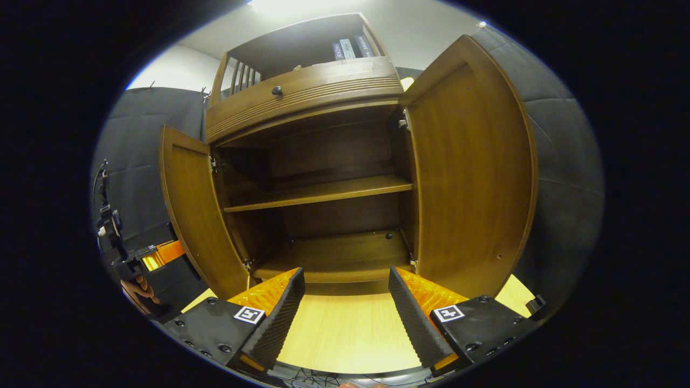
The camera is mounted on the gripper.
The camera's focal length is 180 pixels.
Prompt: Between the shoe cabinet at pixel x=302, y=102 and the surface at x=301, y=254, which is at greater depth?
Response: The surface at x=301, y=254

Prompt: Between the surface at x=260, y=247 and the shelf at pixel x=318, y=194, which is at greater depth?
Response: The surface at x=260, y=247

